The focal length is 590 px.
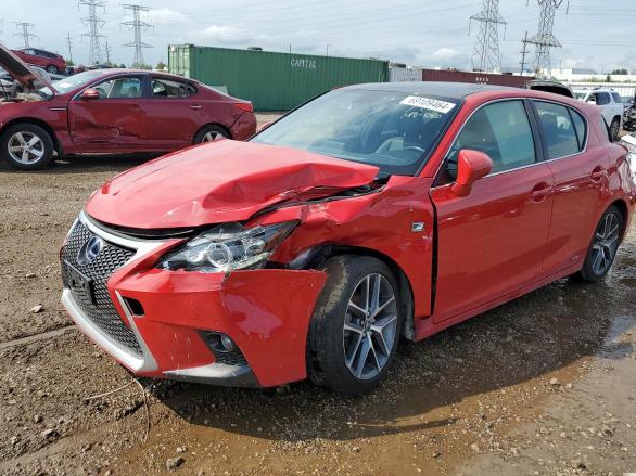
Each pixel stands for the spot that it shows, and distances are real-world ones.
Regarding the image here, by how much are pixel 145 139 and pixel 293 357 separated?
25.4ft

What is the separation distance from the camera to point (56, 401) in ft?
9.78

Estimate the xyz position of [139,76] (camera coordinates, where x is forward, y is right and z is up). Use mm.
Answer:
(9551, -2870, 2601)

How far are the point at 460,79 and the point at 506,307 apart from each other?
30724 mm

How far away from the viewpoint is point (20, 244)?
5381 mm

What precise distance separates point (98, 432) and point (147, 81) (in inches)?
308

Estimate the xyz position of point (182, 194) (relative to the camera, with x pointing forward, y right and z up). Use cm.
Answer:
(286, -65, 21)

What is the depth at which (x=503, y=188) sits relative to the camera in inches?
144

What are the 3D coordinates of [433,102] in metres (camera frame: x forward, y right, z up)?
(3.76, 0.74, 0.87)

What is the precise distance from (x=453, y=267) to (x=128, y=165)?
8.06 metres

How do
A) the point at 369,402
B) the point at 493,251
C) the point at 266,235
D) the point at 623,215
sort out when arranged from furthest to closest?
the point at 623,215 > the point at 493,251 > the point at 369,402 > the point at 266,235

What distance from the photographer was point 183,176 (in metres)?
3.14

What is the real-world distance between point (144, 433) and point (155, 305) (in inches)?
26.7

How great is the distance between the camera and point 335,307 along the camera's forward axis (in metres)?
2.82

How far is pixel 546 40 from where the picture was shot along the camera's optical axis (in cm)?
5911

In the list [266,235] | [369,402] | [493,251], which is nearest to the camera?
[266,235]

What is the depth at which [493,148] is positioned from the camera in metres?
3.75

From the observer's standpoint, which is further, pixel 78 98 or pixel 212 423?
pixel 78 98

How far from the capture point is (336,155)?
11.7 feet

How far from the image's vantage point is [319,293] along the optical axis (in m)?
2.78

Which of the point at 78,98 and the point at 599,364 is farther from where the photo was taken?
the point at 78,98

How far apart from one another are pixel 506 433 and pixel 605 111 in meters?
18.2
